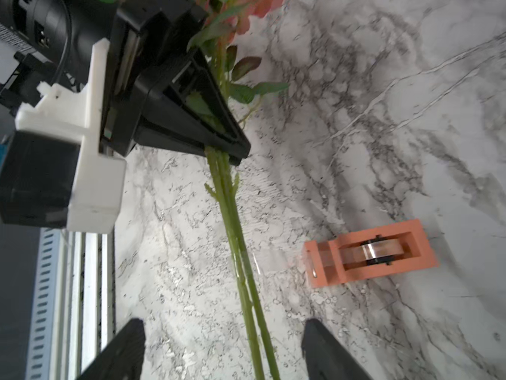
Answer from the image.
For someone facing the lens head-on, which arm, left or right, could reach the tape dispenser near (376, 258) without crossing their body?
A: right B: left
B
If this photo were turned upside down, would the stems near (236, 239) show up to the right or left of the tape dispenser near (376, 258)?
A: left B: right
B
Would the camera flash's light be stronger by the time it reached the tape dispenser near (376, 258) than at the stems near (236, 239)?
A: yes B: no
B
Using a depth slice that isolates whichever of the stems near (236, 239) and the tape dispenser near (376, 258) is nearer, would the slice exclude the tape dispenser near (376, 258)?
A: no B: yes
B
